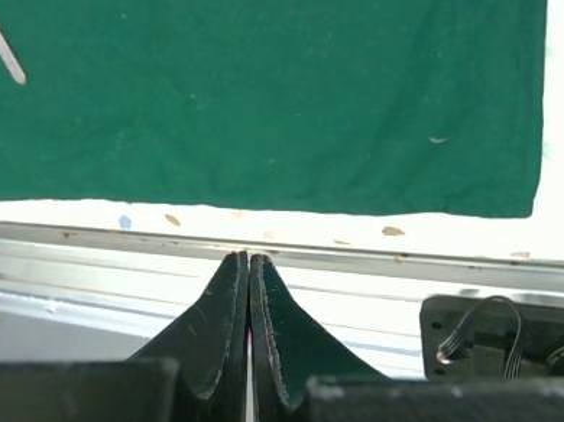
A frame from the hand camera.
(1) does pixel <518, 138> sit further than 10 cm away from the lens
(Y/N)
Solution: Y
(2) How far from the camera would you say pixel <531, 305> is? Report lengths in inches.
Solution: 12.6
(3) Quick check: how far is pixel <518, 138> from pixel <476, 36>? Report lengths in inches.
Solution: 2.0
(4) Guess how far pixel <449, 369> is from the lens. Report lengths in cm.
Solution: 3.4
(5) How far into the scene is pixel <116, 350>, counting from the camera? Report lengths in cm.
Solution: 49.8
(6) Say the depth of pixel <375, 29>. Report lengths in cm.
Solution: 25.6
